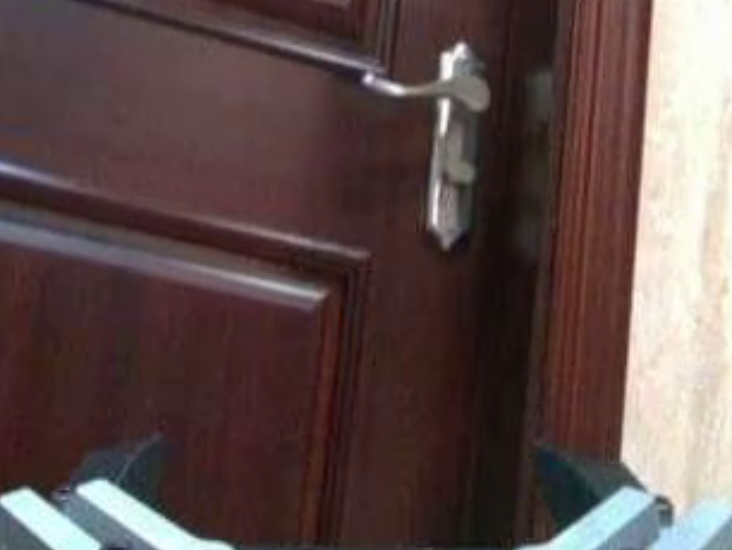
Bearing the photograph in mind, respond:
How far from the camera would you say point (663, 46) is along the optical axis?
0.691m

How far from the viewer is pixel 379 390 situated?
71.4 cm

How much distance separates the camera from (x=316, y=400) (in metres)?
0.699

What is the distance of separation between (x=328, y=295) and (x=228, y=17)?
21.1 cm

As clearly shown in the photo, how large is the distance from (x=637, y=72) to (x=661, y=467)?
24.7 cm

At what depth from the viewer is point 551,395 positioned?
63.5 cm

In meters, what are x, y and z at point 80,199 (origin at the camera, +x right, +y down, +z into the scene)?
(-0.245, -0.049, 0.649)

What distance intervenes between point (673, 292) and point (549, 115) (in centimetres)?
15.4

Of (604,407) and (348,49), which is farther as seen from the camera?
(348,49)

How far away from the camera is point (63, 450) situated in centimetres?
64.0

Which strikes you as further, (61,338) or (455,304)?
(455,304)

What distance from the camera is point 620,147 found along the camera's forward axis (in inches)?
25.75

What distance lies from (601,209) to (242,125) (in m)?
0.313

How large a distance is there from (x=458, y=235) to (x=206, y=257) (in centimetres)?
23.2

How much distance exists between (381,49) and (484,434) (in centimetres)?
28.2

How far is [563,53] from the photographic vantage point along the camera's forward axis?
666 mm

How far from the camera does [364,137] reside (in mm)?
720

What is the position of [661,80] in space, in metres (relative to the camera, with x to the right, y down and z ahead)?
(0.258, -0.130, 0.689)

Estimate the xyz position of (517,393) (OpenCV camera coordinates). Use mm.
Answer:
(127, 73, 666)

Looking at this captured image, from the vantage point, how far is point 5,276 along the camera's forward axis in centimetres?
63.1

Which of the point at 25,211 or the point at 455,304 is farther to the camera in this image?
the point at 455,304
